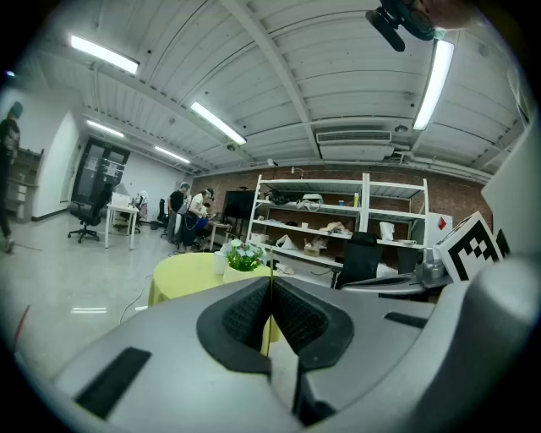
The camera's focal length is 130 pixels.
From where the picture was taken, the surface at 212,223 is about 3.479 m away.
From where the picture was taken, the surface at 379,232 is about 2.084 m away.
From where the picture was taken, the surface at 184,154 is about 4.178 m away.
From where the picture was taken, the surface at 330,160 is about 2.784 m away.
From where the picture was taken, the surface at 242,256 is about 0.500 m away.
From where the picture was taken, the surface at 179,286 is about 0.389 m away.
